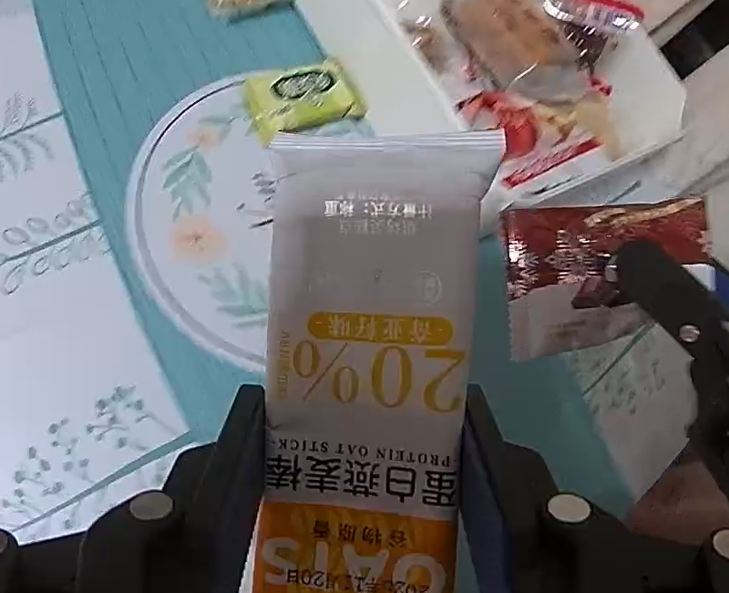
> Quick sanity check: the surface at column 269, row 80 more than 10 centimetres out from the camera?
yep
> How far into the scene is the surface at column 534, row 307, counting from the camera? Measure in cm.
19.8
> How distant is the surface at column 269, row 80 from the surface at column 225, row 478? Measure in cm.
30.7
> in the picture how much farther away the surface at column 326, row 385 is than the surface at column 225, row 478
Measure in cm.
2.1
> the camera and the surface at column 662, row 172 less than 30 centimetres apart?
nope
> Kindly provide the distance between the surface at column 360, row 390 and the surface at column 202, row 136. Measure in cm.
27.3
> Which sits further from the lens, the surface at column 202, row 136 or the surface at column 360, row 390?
surface at column 202, row 136
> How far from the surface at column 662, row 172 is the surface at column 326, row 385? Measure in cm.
47.0
